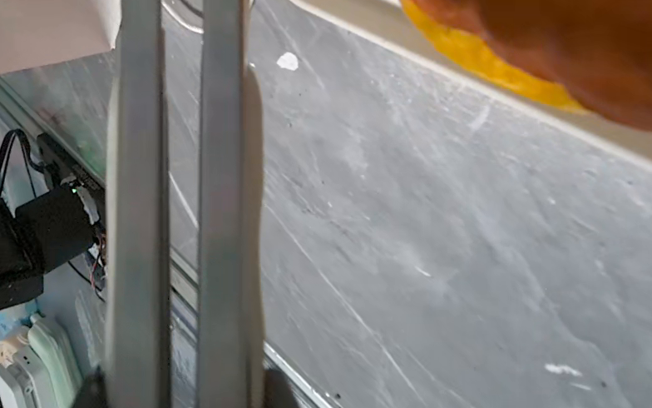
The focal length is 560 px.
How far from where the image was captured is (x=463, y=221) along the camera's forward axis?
238 millimetres

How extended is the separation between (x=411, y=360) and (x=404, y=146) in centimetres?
10.6

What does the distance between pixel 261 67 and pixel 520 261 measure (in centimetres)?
13.0

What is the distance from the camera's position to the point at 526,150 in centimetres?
20.7

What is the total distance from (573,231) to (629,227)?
16 millimetres

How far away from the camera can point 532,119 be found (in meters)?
0.200

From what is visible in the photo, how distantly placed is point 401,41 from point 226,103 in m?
0.133

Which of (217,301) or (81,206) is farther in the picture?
(81,206)

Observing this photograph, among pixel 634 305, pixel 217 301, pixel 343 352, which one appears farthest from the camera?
pixel 343 352

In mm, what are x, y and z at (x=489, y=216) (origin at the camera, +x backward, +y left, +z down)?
(-228, -55, 1)

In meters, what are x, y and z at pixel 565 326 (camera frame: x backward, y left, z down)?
(-0.231, -0.076, 0.036)

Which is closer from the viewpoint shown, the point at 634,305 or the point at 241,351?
the point at 241,351

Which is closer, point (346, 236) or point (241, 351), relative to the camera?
point (241, 351)

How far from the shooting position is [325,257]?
30.6 centimetres

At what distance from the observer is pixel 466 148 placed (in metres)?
0.221

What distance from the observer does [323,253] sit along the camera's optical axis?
1.002 feet

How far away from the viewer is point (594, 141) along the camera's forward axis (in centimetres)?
17.7

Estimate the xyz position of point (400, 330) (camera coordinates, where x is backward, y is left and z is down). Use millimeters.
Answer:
(-292, -29, 51)

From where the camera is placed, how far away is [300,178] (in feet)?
0.951

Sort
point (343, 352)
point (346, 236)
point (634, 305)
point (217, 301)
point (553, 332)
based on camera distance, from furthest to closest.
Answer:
point (343, 352) → point (346, 236) → point (553, 332) → point (634, 305) → point (217, 301)

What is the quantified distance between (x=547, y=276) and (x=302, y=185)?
0.111 m

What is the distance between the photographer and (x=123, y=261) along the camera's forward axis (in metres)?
0.080
